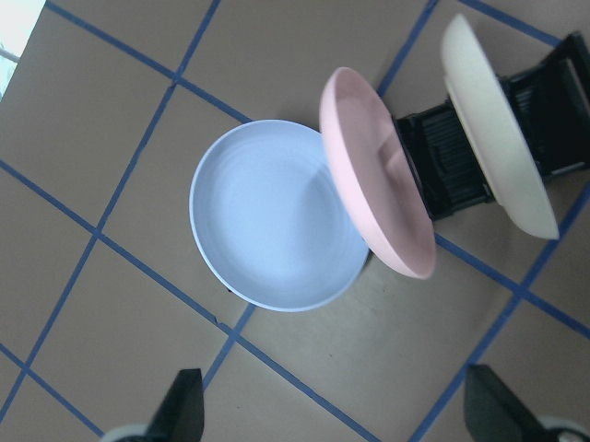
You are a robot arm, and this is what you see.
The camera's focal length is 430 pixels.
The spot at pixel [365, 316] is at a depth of 49 cm.
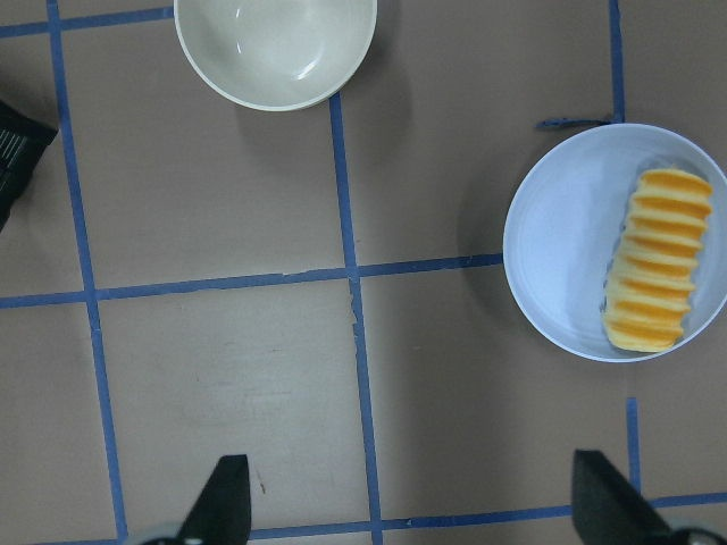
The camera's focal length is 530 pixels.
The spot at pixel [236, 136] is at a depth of 47 cm.
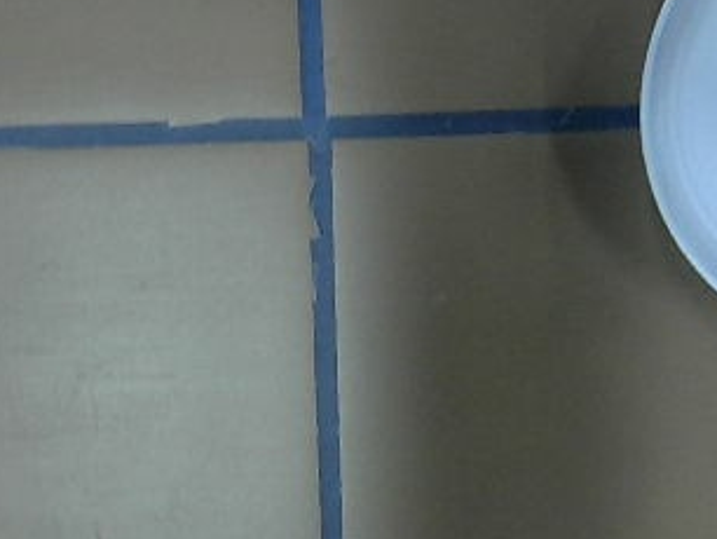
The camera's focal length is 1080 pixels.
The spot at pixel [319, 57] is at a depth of 46 cm.
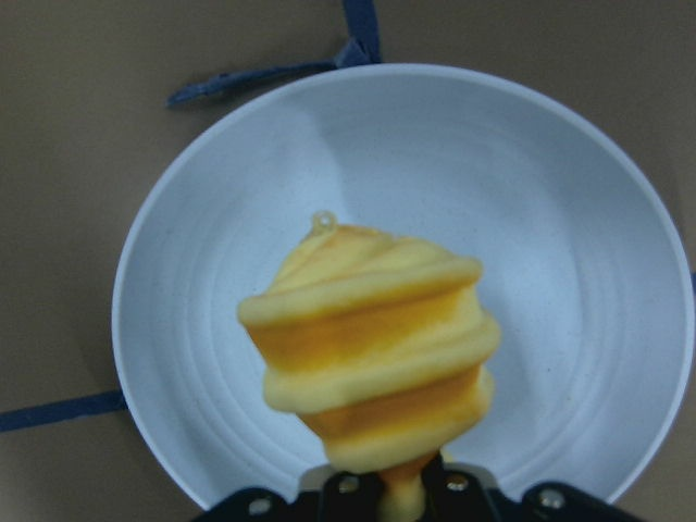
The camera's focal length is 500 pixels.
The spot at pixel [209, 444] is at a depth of 21 cm.
